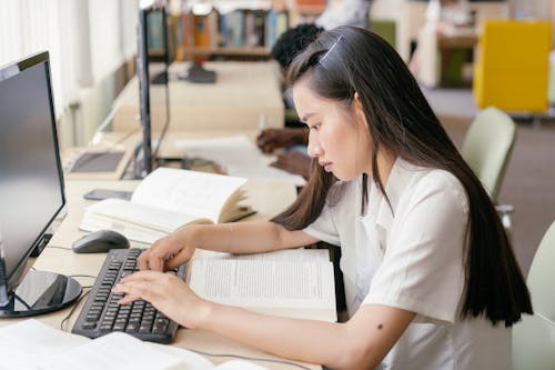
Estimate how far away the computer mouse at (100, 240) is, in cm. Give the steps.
Edges: (72, 246), (129, 241)
Real size ≈ 12.1 cm
Apparent size = √((129 - 72)² + (246 - 241)²) = 57 px
Focal length ≈ 850 px
Depth = focal length · real size / apparent size = 850 · 12.1 / 57 = 180.4 cm
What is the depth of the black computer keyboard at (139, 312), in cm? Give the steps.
Edges: (72, 327), (178, 327)
Real size ≈ 17.3 cm
Apparent size = 178 - 72 = 106 px
Depth = focal length · real size / apparent size = 850 · 17.3 / 106 = 138.7 cm
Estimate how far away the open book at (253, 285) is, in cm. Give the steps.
Edges: (187, 279), (335, 286)
Real size ≈ 27.7 cm
Apparent size = √((335 - 187)² + (286 - 279)²) = 148 px
Depth = focal length · real size / apparent size = 850 · 27.7 / 148 = 159.1 cm
